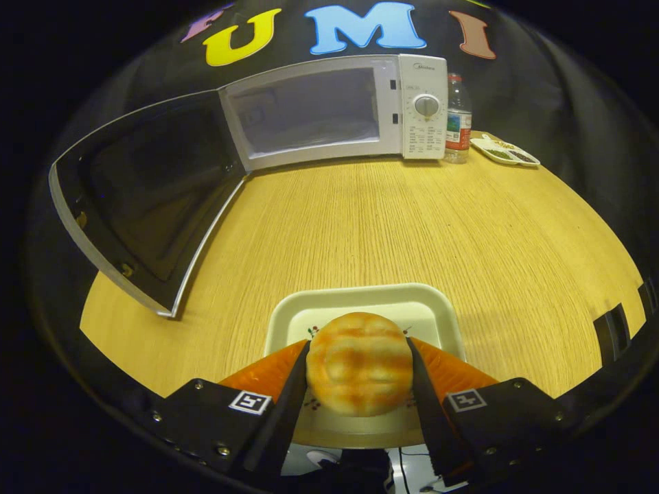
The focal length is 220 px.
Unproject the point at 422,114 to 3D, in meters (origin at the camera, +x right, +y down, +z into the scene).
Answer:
(0.135, -0.242, 0.271)

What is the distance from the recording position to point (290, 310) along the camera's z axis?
18.8cm

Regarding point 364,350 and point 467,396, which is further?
point 364,350

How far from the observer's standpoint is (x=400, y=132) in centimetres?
31.4

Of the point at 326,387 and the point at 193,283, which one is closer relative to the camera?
the point at 326,387

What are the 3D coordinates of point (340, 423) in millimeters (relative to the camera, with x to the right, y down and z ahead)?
(2, 146, 113)

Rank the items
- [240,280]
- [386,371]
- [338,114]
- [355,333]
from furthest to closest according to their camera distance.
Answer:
[338,114] > [240,280] > [355,333] > [386,371]

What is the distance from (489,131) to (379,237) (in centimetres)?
67.4

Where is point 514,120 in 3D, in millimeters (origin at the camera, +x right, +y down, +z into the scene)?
(571, -495, 419)

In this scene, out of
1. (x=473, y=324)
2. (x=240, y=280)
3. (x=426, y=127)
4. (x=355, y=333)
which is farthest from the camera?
(x=426, y=127)

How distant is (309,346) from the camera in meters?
0.132

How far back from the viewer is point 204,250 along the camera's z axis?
312 mm

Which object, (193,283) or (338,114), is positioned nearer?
(193,283)

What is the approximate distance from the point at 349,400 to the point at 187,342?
212 mm

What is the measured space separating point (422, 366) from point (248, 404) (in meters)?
0.086

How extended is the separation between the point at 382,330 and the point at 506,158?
48.3 cm

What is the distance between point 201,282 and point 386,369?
26.2 cm

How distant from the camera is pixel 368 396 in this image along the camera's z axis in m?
0.085

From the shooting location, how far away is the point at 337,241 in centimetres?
26.1

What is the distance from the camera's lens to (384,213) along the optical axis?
0.283 m

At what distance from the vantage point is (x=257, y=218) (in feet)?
1.104

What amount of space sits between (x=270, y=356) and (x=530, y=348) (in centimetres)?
21.1

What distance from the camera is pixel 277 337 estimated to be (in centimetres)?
16.9
